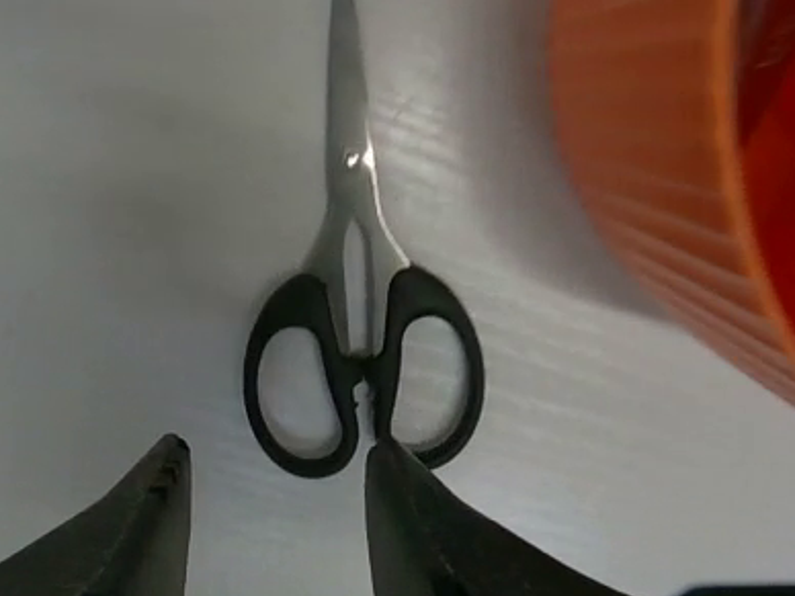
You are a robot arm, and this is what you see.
How far away from the viewer does the orange tub located at <730, 99> sit? [m] Answer in JSON.
=> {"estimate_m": 0.099}
Which way to the orange tub located at <730, 99> from the tool tip, left or right? Answer in JSON.
=> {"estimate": "right"}
